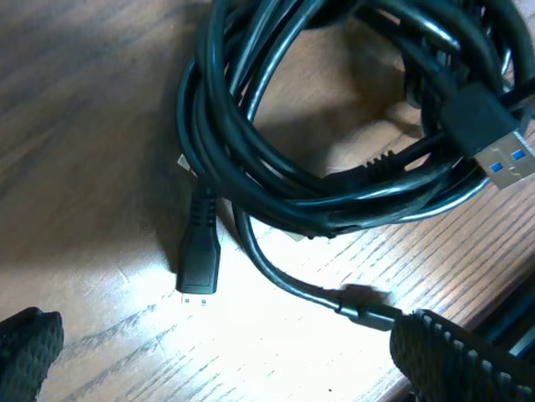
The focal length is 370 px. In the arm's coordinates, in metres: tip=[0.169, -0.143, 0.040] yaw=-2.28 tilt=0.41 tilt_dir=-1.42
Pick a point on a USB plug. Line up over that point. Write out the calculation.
USB plug: pixel (512, 157)
Where the gripper would land: (193, 272)
Error right in the image ≈ 0.079 m
Error up in the image ≈ 0.046 m
Image right, in the arm's axes = (cos(yaw), sin(yaw)) = (cos(-2.28), sin(-2.28)) = (-0.651, -0.759)
Image up, in the arm's axes = (-sin(yaw), cos(yaw)) = (0.759, -0.651)
Move = error right × image right + error up × image up = 0.079 × (-0.651, -0.759) + 0.046 × (0.759, -0.651) = (-0.017, -0.090) m
Target = tip + move = (0.169, -0.143) + (-0.017, -0.090) = (0.152, -0.233) m
Distance to move = √((-0.017)² + (-0.090)²) = 0.092 m
Lined up before moving (within 0.02 m)? 0.092 ≥ 0.02, so no
